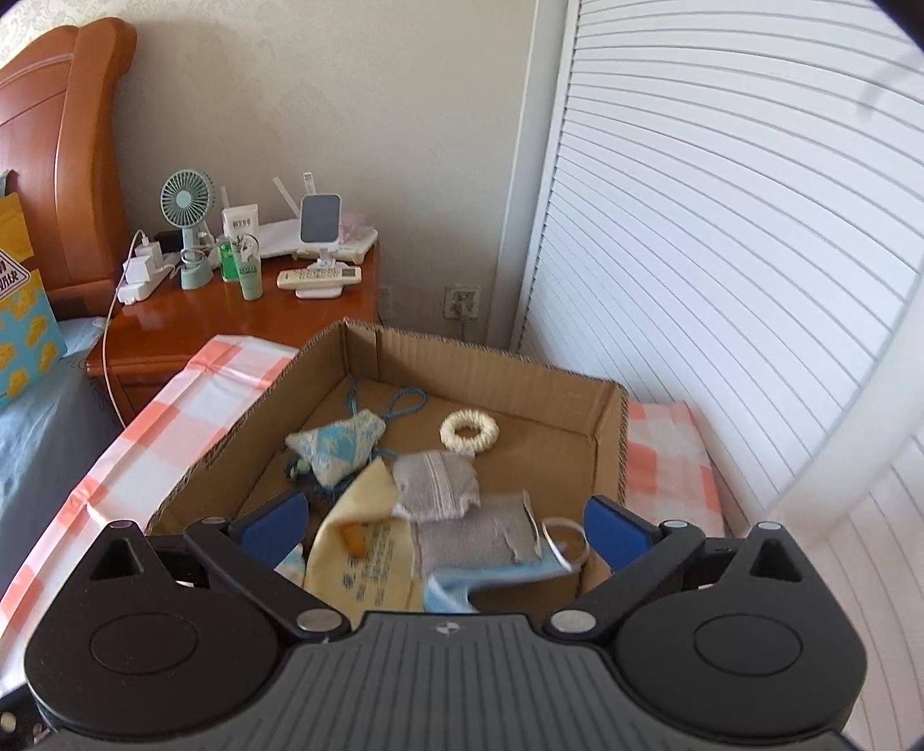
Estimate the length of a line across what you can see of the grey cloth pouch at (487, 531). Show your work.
Physical span ≈ 7.7 cm
Edges: (416, 542), (536, 525)
Span in pixels = √((536 - 416)² + (542 - 525)²) = 121 px
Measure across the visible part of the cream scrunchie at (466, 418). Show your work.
Physical span ≈ 4.7 cm
Edges: (440, 426), (498, 436)
Span in pixels = √((498 - 440)² + (436 - 426)²) = 59 px
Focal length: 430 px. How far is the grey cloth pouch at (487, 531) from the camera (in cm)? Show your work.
Distance from the camera = focal length · physical span / span in pixels = 430 · 7.7 / 121 = 27.4 cm
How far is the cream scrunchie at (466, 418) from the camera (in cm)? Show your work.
Distance from the camera = focal length · physical span / span in pixels = 430 · 4.7 / 59 = 34.3 cm
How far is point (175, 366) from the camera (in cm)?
52.2
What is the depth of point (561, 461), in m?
0.347
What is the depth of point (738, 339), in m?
0.345
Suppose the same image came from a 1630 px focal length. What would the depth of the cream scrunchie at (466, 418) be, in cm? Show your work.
Distance from the camera = focal length · physical span / span in pixels = 1630 · 4.7 / 59 = 129.8 cm
